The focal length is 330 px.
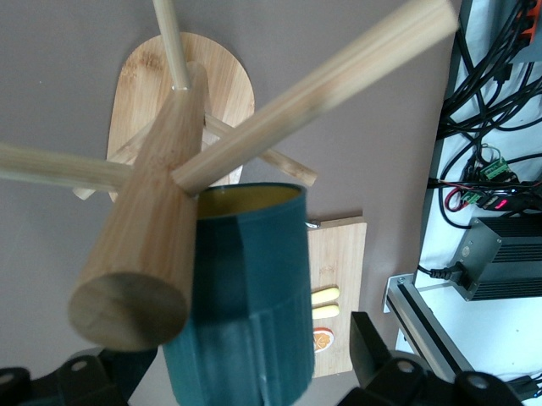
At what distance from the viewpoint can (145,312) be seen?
6.7 centimetres

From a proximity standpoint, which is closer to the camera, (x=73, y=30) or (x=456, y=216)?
(x=73, y=30)

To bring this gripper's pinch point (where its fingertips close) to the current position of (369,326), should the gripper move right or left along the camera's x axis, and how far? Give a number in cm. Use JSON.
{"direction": "right", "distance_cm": 4.9}

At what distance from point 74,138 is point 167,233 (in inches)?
12.25

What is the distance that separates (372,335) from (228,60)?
265mm

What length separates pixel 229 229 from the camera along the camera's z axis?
101 millimetres

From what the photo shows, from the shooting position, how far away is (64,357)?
479 millimetres

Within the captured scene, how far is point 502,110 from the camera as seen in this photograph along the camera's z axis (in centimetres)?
36.9

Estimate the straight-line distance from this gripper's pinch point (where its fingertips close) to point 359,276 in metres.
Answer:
0.331

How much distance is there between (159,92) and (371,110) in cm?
22.0

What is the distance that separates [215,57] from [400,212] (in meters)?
0.299

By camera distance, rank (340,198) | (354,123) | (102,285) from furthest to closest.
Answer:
1. (340,198)
2. (354,123)
3. (102,285)

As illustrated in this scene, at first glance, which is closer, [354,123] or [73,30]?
[73,30]

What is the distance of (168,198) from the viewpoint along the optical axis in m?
0.087

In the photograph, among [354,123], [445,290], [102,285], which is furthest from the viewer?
[445,290]

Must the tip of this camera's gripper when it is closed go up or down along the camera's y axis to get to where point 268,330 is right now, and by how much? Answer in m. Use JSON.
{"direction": "up", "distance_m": 0.020}

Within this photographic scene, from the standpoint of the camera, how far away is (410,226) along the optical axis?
450 millimetres

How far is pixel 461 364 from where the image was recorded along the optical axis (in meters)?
0.384

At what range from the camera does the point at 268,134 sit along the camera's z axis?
0.082 m

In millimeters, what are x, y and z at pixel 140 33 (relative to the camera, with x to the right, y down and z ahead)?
(-118, -153, 287)

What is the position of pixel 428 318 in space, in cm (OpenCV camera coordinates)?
(21.3, 15.3, 44.7)

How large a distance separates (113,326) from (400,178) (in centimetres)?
39.7

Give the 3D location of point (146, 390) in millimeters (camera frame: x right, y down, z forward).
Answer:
(-216, 311, 550)

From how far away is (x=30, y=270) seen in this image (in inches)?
15.47

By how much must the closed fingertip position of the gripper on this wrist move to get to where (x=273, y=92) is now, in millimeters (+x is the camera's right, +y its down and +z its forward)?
(10, -178, 167)

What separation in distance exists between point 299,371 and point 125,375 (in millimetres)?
65
